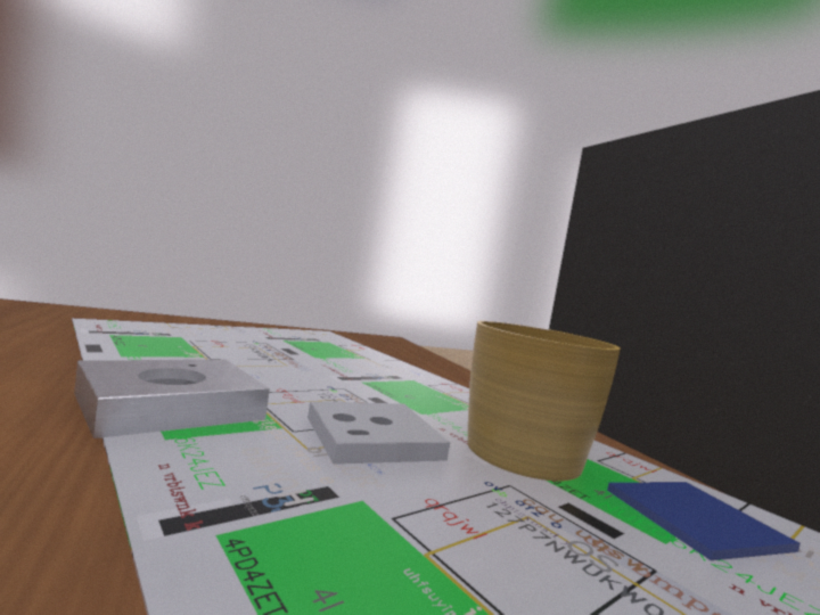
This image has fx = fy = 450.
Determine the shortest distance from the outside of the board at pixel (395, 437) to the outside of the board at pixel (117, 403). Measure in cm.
3

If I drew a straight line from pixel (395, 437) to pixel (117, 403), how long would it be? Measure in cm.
14

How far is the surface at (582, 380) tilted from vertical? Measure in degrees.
3

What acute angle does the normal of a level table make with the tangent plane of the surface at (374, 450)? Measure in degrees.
0

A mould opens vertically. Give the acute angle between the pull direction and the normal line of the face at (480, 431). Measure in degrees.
82

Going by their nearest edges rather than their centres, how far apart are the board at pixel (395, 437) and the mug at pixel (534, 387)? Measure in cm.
2

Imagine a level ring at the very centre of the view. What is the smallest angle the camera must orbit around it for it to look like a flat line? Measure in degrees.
4

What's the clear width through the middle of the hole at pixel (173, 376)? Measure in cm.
4

